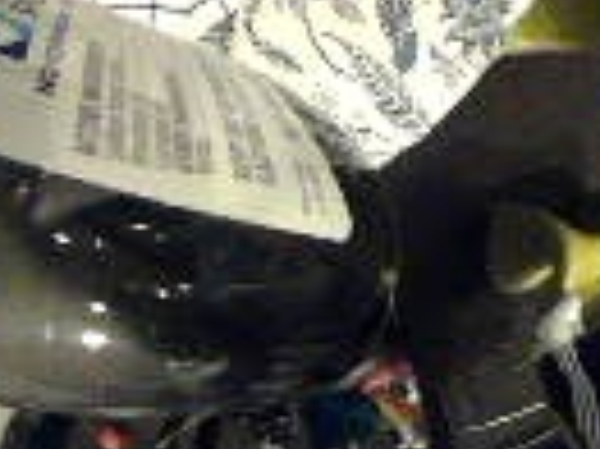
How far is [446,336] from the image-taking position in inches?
62.97

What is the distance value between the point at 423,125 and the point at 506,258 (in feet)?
4.243

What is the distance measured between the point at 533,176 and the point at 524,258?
0.339 m

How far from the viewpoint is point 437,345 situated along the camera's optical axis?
162.3 cm

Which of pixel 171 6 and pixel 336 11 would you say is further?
pixel 336 11

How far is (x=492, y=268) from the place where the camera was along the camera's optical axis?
4.465ft

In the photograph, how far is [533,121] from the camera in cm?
111.0

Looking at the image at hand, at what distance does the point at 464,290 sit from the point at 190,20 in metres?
1.553

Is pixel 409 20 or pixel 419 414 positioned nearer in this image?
pixel 409 20

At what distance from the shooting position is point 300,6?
0.240 m

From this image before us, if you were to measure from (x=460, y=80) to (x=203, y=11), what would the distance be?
9.03 inches

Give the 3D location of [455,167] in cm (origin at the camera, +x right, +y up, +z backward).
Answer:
(56.7, 18.7, -118.6)

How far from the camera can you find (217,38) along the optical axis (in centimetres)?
25.2

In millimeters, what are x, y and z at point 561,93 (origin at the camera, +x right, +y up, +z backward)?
(1009, 433, -1062)

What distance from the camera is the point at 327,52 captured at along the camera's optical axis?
0.851 feet

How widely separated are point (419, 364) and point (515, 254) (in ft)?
1.938

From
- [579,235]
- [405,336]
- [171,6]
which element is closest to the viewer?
[171,6]

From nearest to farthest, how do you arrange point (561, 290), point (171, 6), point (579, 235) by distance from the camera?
1. point (171, 6)
2. point (579, 235)
3. point (561, 290)

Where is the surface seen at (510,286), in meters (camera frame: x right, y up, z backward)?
(0.905, -0.304, -1.392)

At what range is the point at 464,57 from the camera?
262 millimetres

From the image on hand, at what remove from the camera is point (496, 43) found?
0.837ft

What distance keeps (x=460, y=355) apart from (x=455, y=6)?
180.4 centimetres
